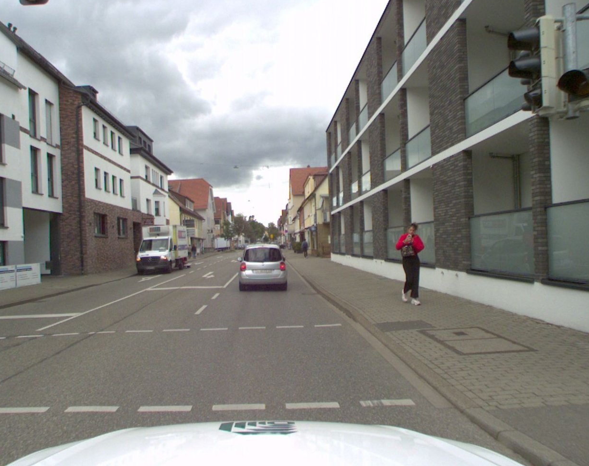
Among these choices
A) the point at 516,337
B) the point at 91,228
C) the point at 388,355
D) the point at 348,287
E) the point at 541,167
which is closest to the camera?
the point at 388,355

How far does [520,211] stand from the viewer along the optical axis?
8.59m

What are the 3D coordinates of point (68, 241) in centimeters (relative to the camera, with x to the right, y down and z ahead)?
(-1280, 49, 2495)

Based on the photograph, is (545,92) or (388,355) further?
(388,355)

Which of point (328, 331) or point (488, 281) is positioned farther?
point (488, 281)

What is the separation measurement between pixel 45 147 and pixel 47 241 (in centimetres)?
514

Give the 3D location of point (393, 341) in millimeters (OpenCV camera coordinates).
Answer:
(1377, 1530, 6728)

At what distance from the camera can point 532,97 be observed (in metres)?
4.63

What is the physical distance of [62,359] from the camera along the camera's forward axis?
20.1 feet

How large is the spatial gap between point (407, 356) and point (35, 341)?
6125 millimetres

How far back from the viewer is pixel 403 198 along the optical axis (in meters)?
15.4

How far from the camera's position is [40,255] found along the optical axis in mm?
24240

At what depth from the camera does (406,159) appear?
15.4m

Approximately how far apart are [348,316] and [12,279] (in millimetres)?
14832

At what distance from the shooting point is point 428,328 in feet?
24.4

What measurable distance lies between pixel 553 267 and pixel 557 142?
1.99m

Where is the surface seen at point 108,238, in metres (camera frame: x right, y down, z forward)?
(-12.00, 0.36, 28.67)

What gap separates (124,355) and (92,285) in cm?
1521

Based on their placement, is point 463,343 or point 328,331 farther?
point 328,331

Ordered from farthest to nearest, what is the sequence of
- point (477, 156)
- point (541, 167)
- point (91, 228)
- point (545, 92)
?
point (91, 228) → point (477, 156) → point (541, 167) → point (545, 92)

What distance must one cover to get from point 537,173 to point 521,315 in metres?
2.33

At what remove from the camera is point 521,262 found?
28.5 feet

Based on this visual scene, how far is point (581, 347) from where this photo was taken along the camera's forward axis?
5868 millimetres
